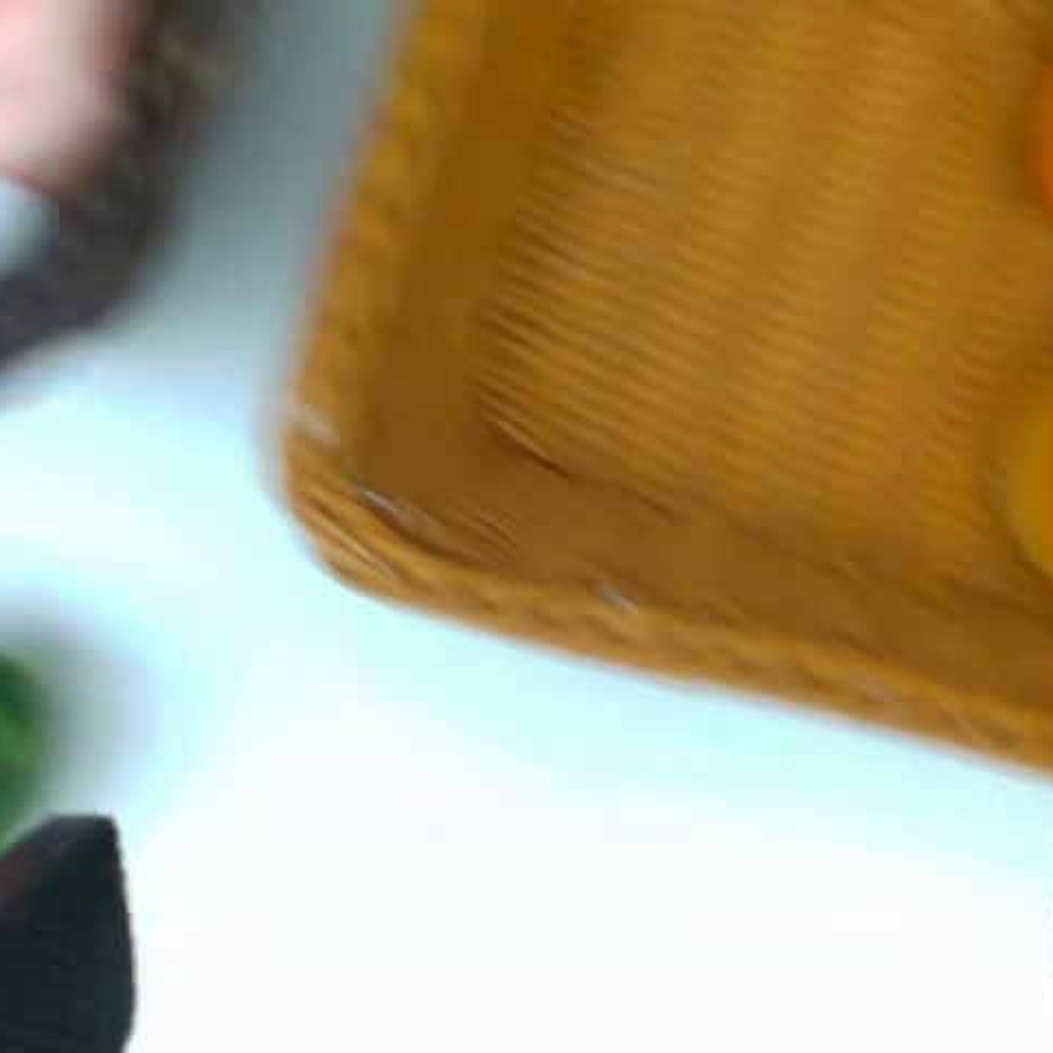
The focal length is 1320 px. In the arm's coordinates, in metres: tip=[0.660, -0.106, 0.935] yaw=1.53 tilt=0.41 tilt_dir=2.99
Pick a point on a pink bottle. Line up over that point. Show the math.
Pink bottle: at (3, 110)
Going straight down, the gripper lands at: (521, 668)
Gap right in the picture ≈ -0.107 m
Gap up in the picture ≈ 0.121 m
Picture right, in the arm's axes = (cos(yaw), sin(yaw)) = (cos(1.53), sin(1.53)) = (0.041, 0.999)
Picture up, in the arm's axes = (-sin(yaw), cos(yaw)) = (-0.999, 0.041)
Move = gap right × picture right + gap up × picture up = -0.107 × (0.041, 0.999) + 0.121 × (-0.999, 0.041) = (-0.125, -0.102) m
Goal = tip + move = (0.660, -0.106) + (-0.125, -0.102) = (0.535, -0.208) m
Length of the move = √((-0.125)² + (-0.102)²) = 0.161 m
Lined up to begin with (within 0.02 m)? 0.161 ≥ 0.02, so no
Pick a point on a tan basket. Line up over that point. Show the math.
Tan basket: at (705, 295)
Going straight down, the gripper lands at: (521, 668)
Gap right in the picture ≈ 0.046 m
Gap up in the picture ≈ 0.094 m
Picture right, in the arm's axes = (cos(yaw), sin(yaw)) = (cos(1.53), sin(1.53)) = (0.041, 0.999)
Picture up, in the arm's axes = (-sin(yaw), cos(yaw)) = (-0.999, 0.041)
Move = gap right × picture right + gap up × picture up = 0.046 × (0.041, 0.999) + 0.094 × (-0.999, 0.041) = (-0.092, 0.050) m
Goal = tip + move = (0.660, -0.106) + (-0.092, 0.050) = (0.568, -0.056) m
Length of the move = √((-0.092)² + 0.050²) = 0.105 m
Lined up to begin with (within 0.02 m)? 0.105 ≥ 0.02, so no
